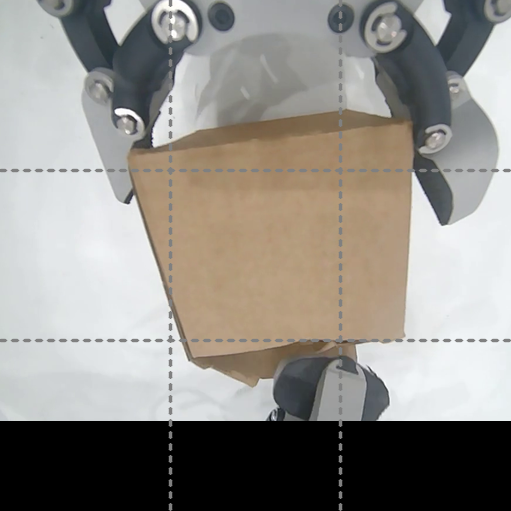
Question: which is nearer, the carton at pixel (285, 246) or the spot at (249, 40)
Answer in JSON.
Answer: {"value": "carton at pixel (285, 246)"}

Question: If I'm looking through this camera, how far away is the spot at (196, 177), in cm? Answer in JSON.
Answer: {"value_cm": 7.9}

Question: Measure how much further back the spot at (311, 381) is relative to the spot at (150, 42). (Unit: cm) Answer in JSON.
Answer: {"value_cm": 6.3}

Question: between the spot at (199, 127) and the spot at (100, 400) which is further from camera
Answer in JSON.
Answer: {"value": "spot at (100, 400)"}

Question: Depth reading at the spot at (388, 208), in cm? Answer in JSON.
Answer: {"value_cm": 8.1}

